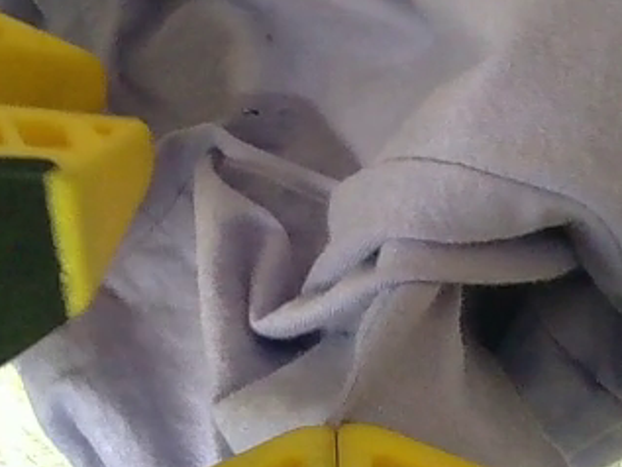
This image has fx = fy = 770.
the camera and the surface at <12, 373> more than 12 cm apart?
Yes

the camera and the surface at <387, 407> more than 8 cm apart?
Yes

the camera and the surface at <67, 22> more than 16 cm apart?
Yes

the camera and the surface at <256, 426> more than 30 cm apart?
No

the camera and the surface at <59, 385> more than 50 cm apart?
No

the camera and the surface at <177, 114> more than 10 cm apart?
Yes

